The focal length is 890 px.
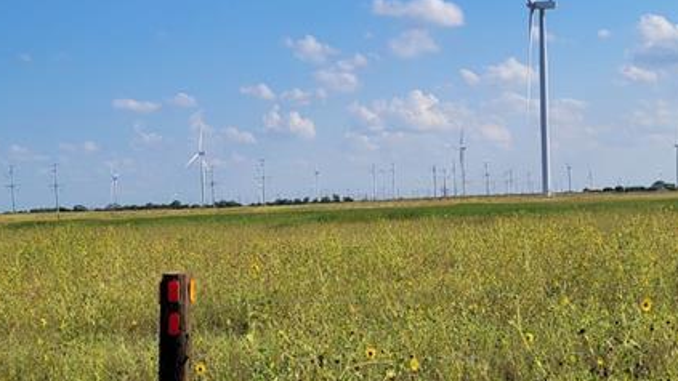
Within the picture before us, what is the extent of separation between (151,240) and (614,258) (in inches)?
556

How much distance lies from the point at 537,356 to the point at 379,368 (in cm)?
219

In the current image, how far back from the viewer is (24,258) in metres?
19.9

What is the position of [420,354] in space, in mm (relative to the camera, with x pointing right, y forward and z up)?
(801, 8540, -1611)

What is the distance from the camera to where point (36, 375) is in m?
8.58

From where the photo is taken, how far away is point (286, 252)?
59.2ft

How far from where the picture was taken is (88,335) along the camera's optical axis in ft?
35.4

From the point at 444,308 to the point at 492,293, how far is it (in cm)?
149

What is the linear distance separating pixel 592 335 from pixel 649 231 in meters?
13.2

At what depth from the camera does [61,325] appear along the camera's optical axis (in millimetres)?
10001

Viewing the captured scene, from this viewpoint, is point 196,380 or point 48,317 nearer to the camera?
point 196,380

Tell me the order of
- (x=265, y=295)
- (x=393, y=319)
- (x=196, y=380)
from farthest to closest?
(x=265, y=295) → (x=393, y=319) → (x=196, y=380)

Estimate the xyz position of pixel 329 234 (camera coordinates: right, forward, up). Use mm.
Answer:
(-253, 24675, -1262)

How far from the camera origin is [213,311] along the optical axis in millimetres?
12398

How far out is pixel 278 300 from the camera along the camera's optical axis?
40.8ft

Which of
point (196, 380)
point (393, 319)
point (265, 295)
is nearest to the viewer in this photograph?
point (196, 380)

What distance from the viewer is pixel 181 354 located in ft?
15.8

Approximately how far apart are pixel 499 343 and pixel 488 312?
2152 millimetres

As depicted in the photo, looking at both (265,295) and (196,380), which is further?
(265,295)

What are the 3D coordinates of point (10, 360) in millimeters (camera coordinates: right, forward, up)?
(-3324, 8982, -1742)

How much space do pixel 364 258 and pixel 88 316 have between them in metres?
7.04

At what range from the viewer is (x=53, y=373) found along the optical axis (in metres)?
8.46
